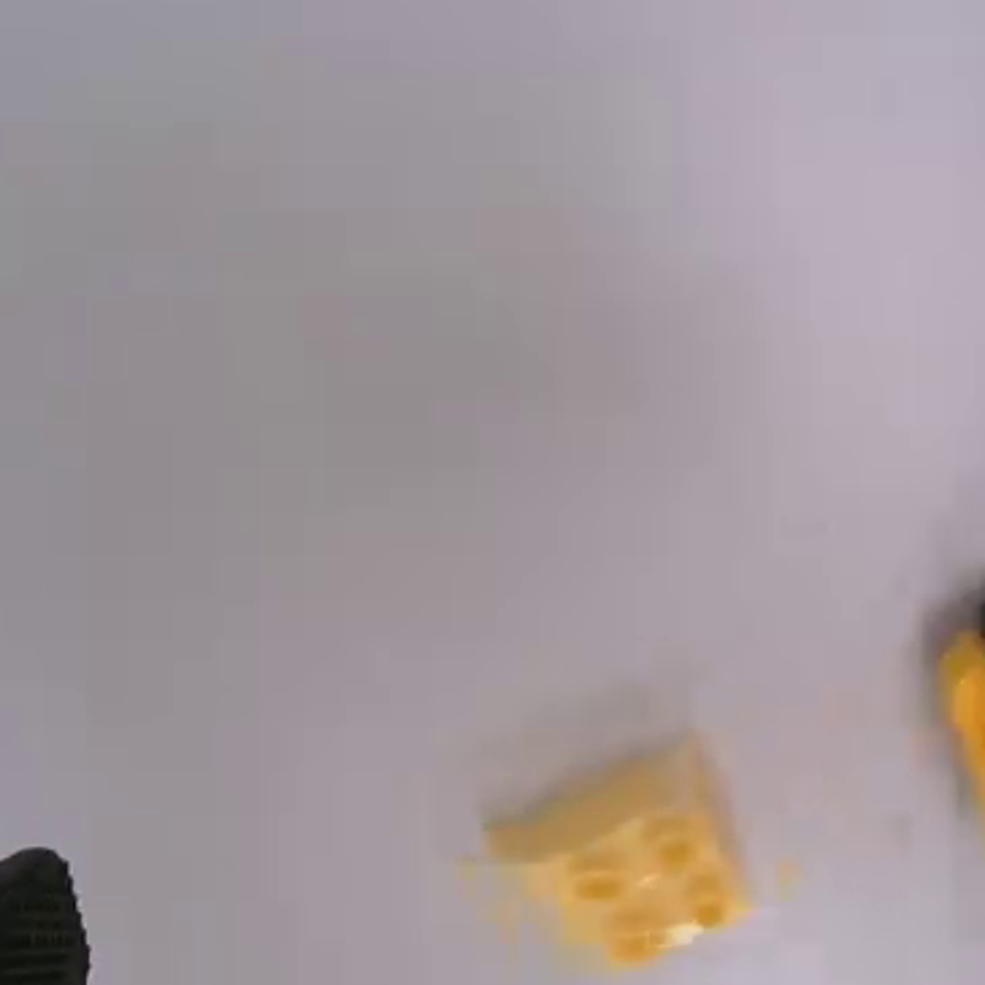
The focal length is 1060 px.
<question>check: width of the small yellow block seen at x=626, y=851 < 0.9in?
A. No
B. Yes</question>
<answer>A</answer>
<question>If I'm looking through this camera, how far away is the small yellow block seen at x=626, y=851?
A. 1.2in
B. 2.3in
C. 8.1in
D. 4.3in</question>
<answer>C</answer>
